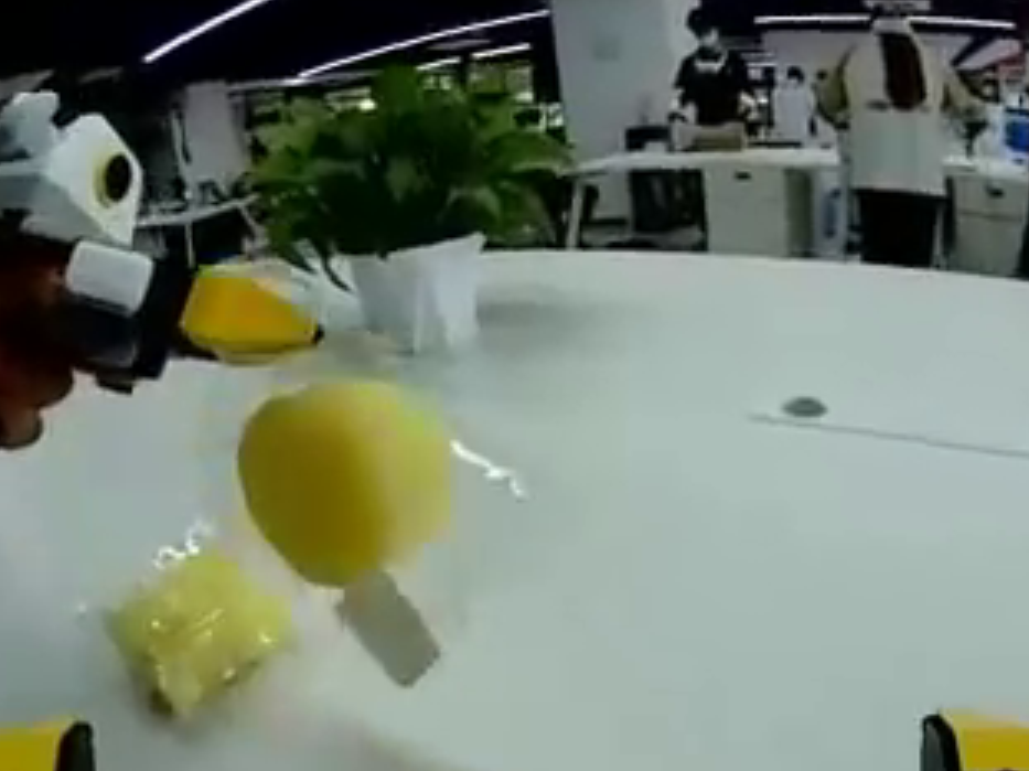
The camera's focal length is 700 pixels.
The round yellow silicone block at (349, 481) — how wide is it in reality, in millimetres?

77 millimetres

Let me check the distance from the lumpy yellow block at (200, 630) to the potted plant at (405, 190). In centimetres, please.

49.8 centimetres

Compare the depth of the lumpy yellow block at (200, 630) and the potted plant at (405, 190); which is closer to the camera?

the lumpy yellow block

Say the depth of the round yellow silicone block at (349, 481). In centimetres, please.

22.4 centimetres

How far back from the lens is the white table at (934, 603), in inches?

12.6 inches

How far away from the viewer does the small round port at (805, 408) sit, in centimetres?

55.1 centimetres

